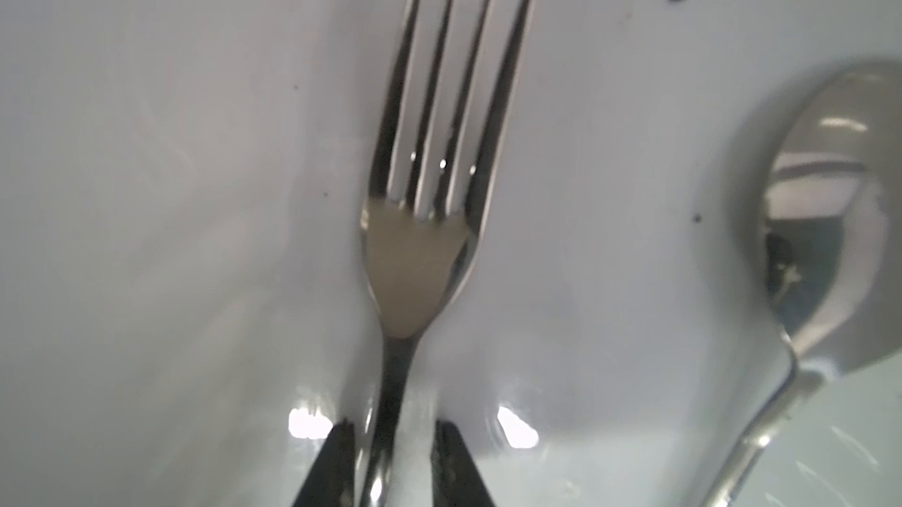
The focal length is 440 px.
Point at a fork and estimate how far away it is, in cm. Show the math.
Location: (421, 245)
Opposite edges: (362, 247), (470, 271)
Size in the image = √((470 − 362)² + (271 − 247)²) = 111 px
Physical size ≈ 2.1 cm
Depth = focal length × physical size ÷ size in the image = 440 × 2.1 ÷ 111 = 8.3 cm
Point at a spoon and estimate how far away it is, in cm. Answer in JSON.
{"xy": [871, 207], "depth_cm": 7.4}
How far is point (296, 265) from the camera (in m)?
0.085
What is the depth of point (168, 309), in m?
0.094
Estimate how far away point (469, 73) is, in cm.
7.6
